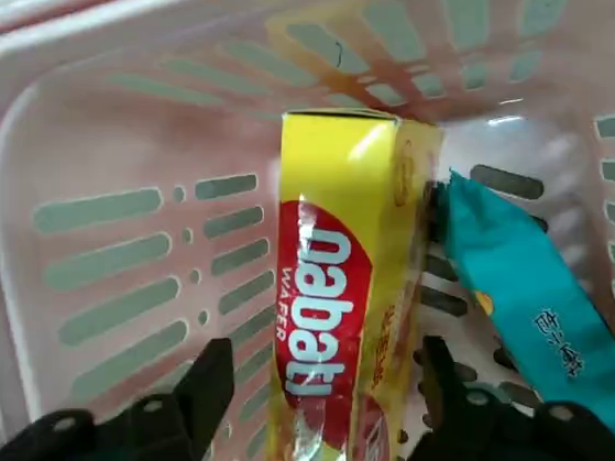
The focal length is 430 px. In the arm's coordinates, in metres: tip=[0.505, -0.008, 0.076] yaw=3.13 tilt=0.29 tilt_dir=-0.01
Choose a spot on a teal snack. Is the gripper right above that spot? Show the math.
Teal snack: pixel (563, 348)
Spot straight below the gripper: (330, 348)
Error right in the picture ≈ 0.083 m
Error up in the picture ≈ -0.003 m
Picture right, in the arm's axes = (cos(yaw), sin(yaw)) = (cos(3.13), sin(3.13)) = (-1.000, 0.012)
Picture up, in the arm's axes = (-sin(yaw), cos(yaw)) = (-0.012, -1.000)
Move = error right * picture right + error up * picture up = 0.083 * (-1.000, 0.012) + (-0.003) * (-0.012, -1.000) = (-0.083, 0.004) m
Goal = tip + move = (0.505, -0.008) + (-0.083, 0.004) = (0.422, -0.004) m
Length of the move = sqrt((-0.083)^2 + 0.004^2) = 0.083 m
Lined up (within 0.02 m)? 0.083 >= 0.02, so no
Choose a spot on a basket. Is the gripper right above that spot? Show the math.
Basket: pixel (548, 45)
Spot straight below the gripper: (330, 348)
Error right in the picture ≈ 0.070 m
Error up in the picture ≈ 0.103 m
Picture right, in the arm's axes = (cos(yaw), sin(yaw)) = (cos(3.13), sin(3.13)) = (-1.000, 0.012)
Picture up, in the arm's axes = (-sin(yaw), cos(yaw)) = (-0.012, -1.000)
Move = error right * picture right + error up * picture up = 0.070 * (-1.000, 0.012) + 0.103 * (-0.012, -1.000) = (-0.071, -0.102) m
Goal = tip + move = (0.505, -0.008) + (-0.071, -0.102) = (0.434, -0.110) m
Length of the move = sqrt((-0.071)^2 + (-0.102)^2) = 0.124 m
Lined up (within 0.02 m)? 0.124 >= 0.02, so no
